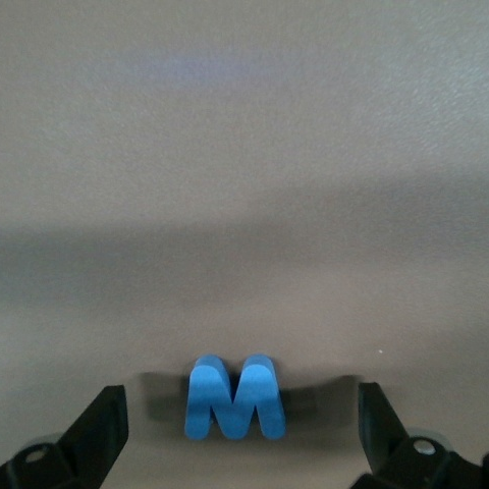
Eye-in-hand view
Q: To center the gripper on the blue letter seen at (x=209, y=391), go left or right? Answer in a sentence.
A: To reach the blue letter seen at (x=209, y=391), the hand has to go left.
